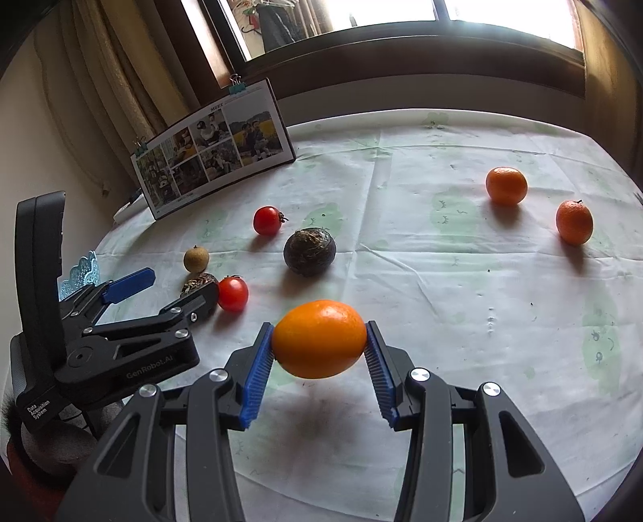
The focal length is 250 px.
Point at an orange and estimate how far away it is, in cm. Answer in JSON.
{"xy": [320, 337], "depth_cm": 9.8}
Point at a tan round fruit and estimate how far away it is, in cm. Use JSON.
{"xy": [197, 258], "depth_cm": 22.5}
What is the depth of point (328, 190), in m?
0.260
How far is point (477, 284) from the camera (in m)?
0.137
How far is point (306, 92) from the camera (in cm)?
58.5
